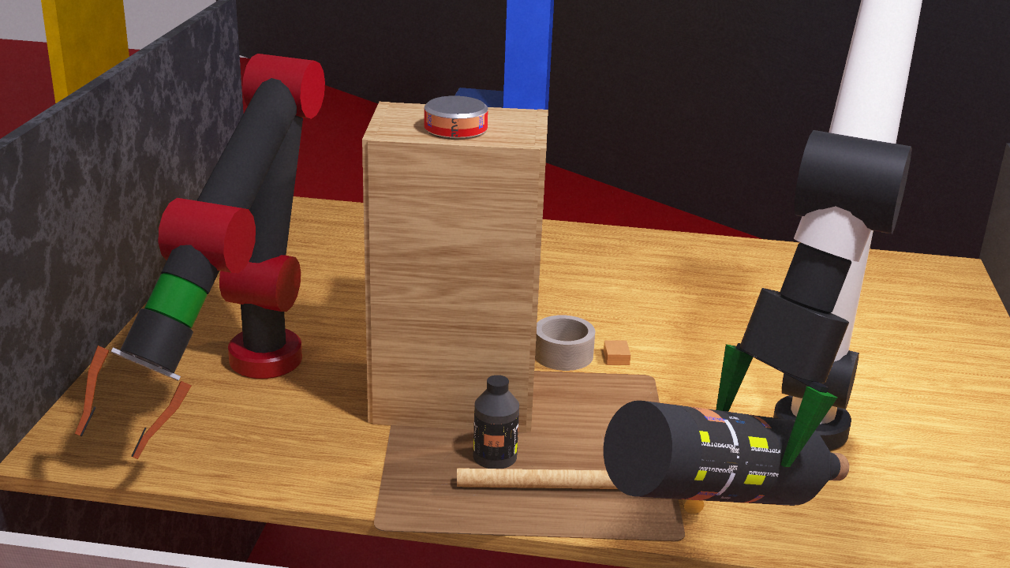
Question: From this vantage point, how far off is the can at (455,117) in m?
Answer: 1.54 m

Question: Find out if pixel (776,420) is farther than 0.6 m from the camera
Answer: yes

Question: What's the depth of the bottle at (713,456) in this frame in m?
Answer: 1.09 m

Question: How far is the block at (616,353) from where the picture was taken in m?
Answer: 1.91 m

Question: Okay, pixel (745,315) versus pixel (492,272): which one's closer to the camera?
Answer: pixel (492,272)

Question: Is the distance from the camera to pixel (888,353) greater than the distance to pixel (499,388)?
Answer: yes

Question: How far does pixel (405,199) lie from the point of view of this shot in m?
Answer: 1.57 m

